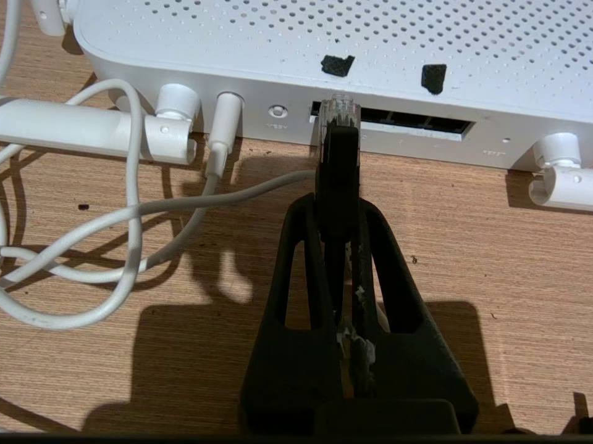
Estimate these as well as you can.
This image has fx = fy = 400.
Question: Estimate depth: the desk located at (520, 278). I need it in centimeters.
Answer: It's roughly 13.9 cm from the lens.

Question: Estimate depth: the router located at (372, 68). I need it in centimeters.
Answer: It's roughly 12.4 cm from the lens.

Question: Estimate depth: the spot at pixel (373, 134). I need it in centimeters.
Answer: It's roughly 14.2 cm from the lens.

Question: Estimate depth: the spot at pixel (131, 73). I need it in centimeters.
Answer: It's roughly 12.2 cm from the lens.

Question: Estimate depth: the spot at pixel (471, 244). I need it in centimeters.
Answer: It's roughly 14.3 cm from the lens.

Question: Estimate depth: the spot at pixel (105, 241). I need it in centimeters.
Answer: It's roughly 13.4 cm from the lens.

